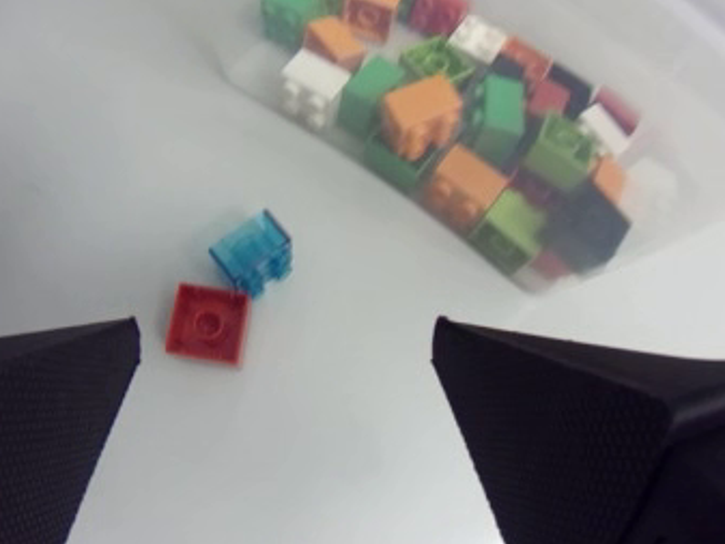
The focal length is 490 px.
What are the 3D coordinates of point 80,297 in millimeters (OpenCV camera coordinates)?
(-138, 16, 215)

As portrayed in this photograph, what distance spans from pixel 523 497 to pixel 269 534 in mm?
159

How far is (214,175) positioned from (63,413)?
0.197m

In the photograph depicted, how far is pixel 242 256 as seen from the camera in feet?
0.666

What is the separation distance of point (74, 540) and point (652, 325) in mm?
323

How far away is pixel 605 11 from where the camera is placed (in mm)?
91

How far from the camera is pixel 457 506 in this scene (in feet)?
0.687

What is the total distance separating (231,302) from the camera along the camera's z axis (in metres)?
0.210

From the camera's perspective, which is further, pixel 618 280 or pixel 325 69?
pixel 618 280

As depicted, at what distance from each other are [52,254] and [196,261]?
0.265 ft

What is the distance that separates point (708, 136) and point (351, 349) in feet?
0.566

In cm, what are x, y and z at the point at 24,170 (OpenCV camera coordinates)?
(-19.5, -5.4, 23.1)

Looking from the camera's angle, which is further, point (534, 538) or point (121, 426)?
point (121, 426)

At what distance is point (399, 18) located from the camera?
0.143 meters

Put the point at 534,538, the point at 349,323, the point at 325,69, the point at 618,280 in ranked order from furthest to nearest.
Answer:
the point at 618,280, the point at 349,323, the point at 325,69, the point at 534,538

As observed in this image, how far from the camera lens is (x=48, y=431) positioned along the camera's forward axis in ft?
0.203

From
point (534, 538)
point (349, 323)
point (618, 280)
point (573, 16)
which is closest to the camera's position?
point (534, 538)

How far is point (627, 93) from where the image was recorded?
109 millimetres

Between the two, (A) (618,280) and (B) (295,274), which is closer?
(B) (295,274)

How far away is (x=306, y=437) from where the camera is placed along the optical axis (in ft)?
0.694

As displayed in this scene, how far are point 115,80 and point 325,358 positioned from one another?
0.210m

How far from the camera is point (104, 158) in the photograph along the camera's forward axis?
24.1cm

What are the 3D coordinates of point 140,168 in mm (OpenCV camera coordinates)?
(-119, -54, 241)
